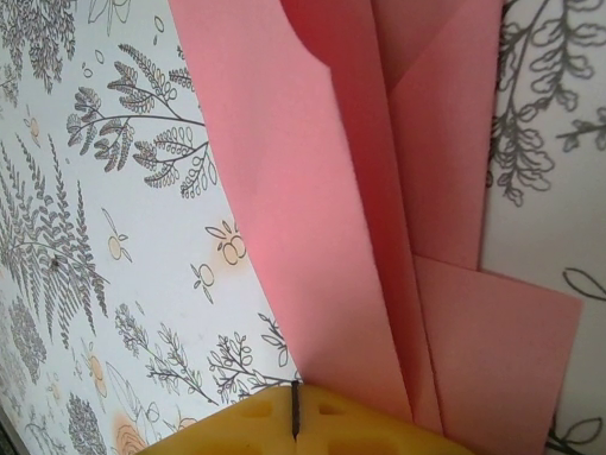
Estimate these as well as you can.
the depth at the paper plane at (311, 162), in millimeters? Roughly 69mm
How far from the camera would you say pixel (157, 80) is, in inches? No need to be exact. Roughly 4in
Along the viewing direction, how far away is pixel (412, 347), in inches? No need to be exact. Roughly 3in
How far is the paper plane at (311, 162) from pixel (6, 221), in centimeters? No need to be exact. Roughly 24cm
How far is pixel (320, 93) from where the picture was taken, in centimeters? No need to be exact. Roughly 6cm
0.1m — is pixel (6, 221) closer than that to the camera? No
